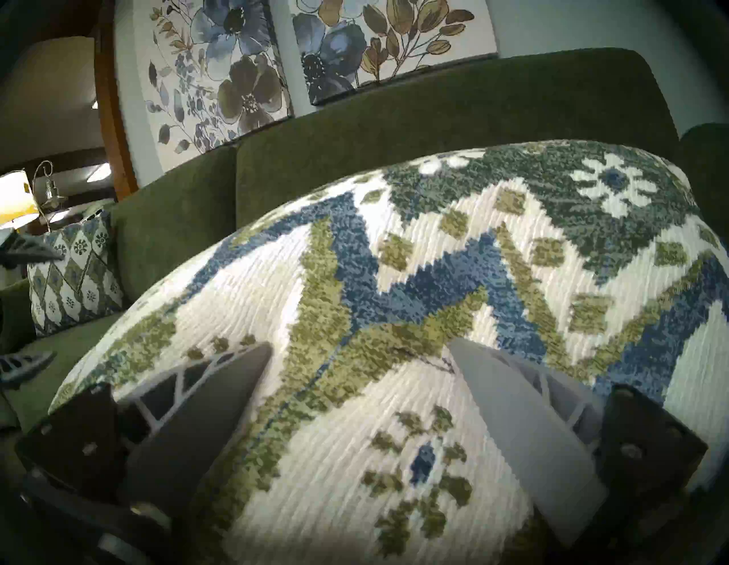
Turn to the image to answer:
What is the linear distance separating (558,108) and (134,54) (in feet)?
6.25

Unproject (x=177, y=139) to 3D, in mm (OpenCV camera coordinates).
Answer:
(-847, -654, 1160)

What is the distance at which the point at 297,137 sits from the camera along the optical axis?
0.62m

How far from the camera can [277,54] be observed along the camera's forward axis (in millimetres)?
878

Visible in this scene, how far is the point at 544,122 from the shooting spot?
1.318 ft

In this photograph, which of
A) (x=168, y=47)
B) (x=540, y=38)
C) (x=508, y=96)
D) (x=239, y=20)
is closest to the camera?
(x=508, y=96)

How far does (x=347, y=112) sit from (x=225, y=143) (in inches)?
30.35

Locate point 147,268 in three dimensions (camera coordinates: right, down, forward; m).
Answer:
(-0.694, -0.039, 0.834)

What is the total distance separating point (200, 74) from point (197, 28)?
8.39 inches

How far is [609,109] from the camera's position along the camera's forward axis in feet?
1.17

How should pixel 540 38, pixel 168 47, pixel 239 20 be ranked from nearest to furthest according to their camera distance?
1. pixel 540 38
2. pixel 239 20
3. pixel 168 47

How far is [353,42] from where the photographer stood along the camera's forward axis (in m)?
0.78

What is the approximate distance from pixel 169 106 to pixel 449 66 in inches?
48.05

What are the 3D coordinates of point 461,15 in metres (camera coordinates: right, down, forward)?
(0.292, -0.760, 0.650)

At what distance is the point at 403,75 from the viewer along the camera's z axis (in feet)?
2.55

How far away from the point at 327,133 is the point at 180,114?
3.287ft

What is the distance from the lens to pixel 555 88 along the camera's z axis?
39.4 cm

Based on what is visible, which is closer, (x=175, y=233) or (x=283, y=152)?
(x=283, y=152)

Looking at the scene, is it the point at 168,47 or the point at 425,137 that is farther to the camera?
the point at 168,47

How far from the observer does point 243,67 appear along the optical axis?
3.041 feet

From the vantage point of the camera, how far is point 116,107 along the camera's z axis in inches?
48.82

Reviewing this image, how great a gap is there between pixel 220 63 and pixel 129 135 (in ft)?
2.68

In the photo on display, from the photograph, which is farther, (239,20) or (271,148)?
(239,20)
